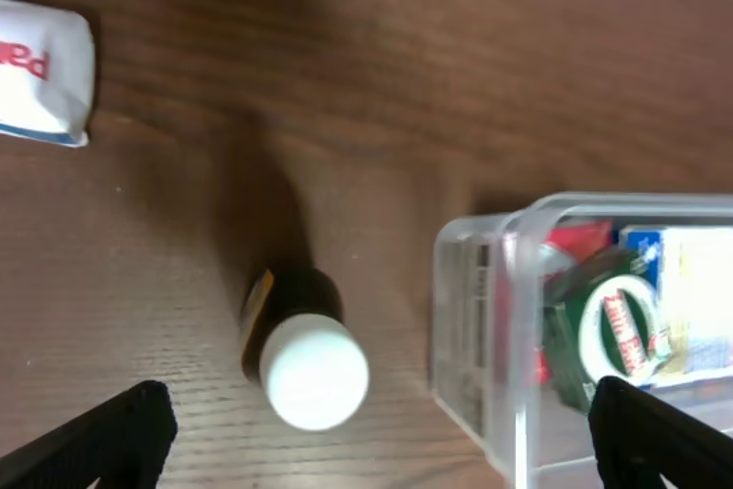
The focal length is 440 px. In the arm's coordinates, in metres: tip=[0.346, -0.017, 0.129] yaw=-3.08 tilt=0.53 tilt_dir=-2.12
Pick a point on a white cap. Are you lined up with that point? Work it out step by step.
White cap: pixel (303, 360)
Going straight down, the gripper lands at: (336, 365)
Gap right in the image ≈ -0.009 m
Gap up in the image ≈ 0.002 m
Image right, in the arm's axes = (cos(yaw), sin(yaw)) = (cos(-3.08), sin(-3.08)) = (-0.998, -0.062)
Image up, in the arm's axes = (-sin(yaw), cos(yaw)) = (0.062, -0.998)
Move = gap right · image right + gap up · image up = -0.009 · (-0.998, -0.062) + 0.002 · (0.062, -0.998) = (0.009, -0.001) m
Target = tip + move = (0.346, -0.017) + (0.009, -0.001) = (0.355, -0.018) m
Distance to move = √(0.009² + (-0.001)²) = 0.009 m
Lined up (within 0.02 m)? 0.009 < 0.02, so yes
